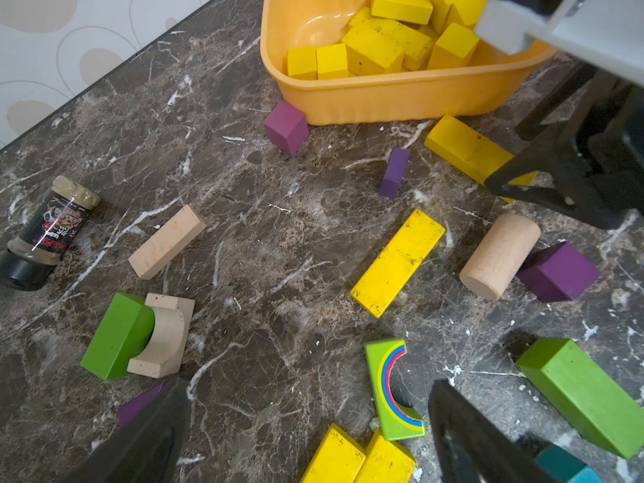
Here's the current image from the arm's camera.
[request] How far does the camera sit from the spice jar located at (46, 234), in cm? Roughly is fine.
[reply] About 25 cm
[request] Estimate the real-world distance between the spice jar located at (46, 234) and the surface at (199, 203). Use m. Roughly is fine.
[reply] About 0.14 m
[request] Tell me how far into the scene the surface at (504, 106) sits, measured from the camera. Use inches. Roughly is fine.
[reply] About 11 in
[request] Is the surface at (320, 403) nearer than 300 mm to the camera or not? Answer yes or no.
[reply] Yes
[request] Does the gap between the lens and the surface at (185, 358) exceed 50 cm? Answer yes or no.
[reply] No
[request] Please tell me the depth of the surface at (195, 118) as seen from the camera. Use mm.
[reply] About 304 mm
